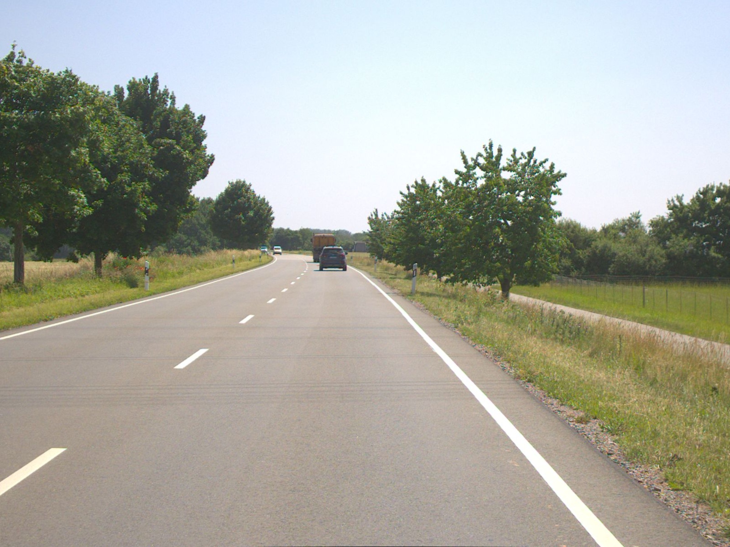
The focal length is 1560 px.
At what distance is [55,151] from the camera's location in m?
43.1

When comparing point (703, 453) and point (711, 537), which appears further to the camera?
point (703, 453)

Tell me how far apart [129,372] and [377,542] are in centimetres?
1124

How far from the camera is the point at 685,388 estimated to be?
59.9 ft

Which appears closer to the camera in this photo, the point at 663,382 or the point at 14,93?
the point at 663,382

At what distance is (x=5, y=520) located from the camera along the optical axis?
344 inches

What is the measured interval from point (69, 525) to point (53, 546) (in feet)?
1.96

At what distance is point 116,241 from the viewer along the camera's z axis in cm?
5891

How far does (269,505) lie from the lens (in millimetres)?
9214

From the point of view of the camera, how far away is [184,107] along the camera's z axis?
75750 mm

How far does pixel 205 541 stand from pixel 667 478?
12.6 feet

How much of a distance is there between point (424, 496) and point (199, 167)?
5183 centimetres

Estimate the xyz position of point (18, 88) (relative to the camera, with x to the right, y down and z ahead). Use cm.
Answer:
(-959, -509, 4341)

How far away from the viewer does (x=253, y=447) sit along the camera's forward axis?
12029 mm

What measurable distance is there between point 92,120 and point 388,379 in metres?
27.0

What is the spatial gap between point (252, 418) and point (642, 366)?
27.8ft

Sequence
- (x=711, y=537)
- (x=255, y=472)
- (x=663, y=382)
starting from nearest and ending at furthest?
(x=711, y=537), (x=255, y=472), (x=663, y=382)

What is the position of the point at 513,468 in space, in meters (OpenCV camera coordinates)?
(1.03, 1.35, 10.83)

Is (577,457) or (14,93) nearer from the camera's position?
(577,457)

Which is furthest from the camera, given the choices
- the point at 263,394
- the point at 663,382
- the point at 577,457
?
the point at 663,382

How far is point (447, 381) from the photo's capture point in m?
17.9

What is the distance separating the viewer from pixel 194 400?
1564 centimetres

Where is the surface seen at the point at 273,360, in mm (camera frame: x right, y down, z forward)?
(-1235, 1163, 21041)
